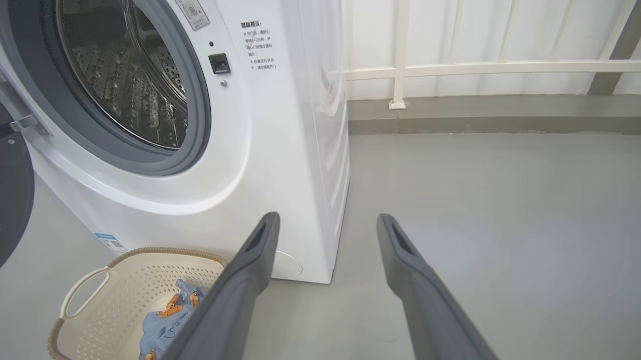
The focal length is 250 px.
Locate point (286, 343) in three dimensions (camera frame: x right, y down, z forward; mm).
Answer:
(-59, 302, 450)

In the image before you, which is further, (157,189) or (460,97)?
(460,97)

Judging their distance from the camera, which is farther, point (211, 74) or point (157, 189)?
point (157, 189)

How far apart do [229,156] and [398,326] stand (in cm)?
42.1

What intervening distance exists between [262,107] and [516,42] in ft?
3.614

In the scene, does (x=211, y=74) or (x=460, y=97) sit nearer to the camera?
(x=211, y=74)

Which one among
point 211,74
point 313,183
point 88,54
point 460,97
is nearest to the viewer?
point 211,74

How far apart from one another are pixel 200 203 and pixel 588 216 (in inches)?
35.20

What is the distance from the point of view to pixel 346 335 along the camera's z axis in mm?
449

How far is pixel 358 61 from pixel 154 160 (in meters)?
0.895

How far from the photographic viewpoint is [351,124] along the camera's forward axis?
3.471 feet

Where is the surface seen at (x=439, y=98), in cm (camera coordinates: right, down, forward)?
(55.1, -36.8, 112.1)

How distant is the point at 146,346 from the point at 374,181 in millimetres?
678

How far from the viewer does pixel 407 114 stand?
1037mm

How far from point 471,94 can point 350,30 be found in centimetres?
61.3

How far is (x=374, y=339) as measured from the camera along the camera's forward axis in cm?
43.7

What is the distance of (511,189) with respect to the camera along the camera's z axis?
2.299 ft

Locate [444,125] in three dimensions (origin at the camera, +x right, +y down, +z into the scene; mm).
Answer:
(505, -217, 993)

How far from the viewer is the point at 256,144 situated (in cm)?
33.1

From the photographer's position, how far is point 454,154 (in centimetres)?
88.4

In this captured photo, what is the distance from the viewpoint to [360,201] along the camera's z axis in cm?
74.5

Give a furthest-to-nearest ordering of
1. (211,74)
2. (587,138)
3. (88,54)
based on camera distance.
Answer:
(587,138) > (88,54) > (211,74)

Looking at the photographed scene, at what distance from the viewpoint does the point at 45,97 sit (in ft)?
1.215
